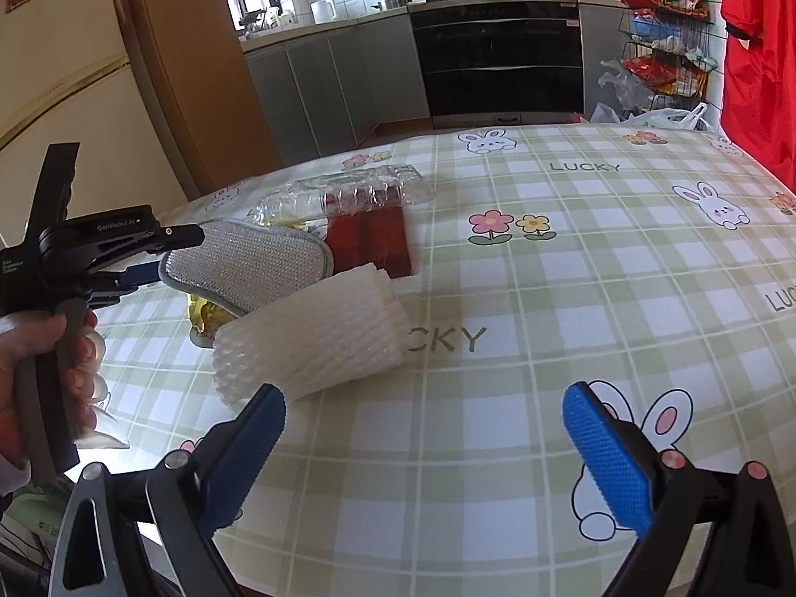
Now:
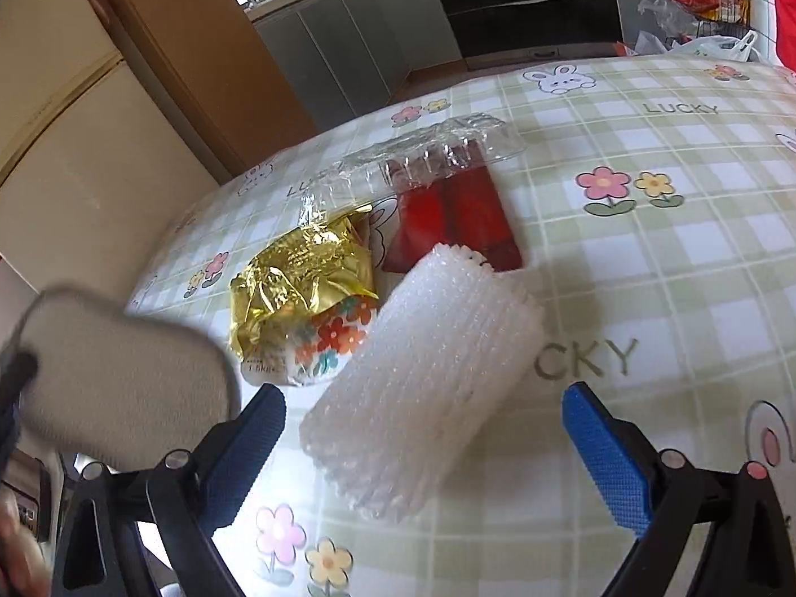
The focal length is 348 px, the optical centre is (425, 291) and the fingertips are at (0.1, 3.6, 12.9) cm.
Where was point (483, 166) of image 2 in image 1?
[398, 206]
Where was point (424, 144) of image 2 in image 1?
[356, 183]
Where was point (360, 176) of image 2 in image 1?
[304, 199]
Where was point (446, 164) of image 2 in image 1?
[369, 201]
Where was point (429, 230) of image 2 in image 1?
[346, 245]
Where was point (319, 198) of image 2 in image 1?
[270, 210]
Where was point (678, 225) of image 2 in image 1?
[543, 253]
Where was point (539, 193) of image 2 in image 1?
[437, 227]
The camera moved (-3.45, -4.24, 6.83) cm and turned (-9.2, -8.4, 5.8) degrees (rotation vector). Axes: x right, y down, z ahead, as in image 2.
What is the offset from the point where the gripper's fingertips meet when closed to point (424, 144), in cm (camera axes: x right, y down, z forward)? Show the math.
In image 1: (356, 183)
Lens distortion: too large to triangulate
Estimated depth ≈ 23.9 cm
Right of the camera ≈ 0.0 cm
Down from the camera ≈ -10.8 cm
Offset = (right, down, depth) − fingertips = (0.0, -10.8, 23.9) − (0.1, 3.6, 12.9) = (-0.1, -14.4, 11.0) cm
If I closed now, would that point be between the fingertips? no
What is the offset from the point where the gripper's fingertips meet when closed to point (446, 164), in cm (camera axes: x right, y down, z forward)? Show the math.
In image 1: (369, 201)
Lens distortion: too large to triangulate
Estimated depth ≈ 24.6 cm
Right of the camera ≈ 1.5 cm
Down from the camera ≈ -9.4 cm
Offset = (right, down, depth) − fingertips = (1.5, -9.4, 24.6) − (0.1, 3.6, 12.9) = (1.4, -13.0, 11.7) cm
If I closed now, would that point be between the fingertips? no
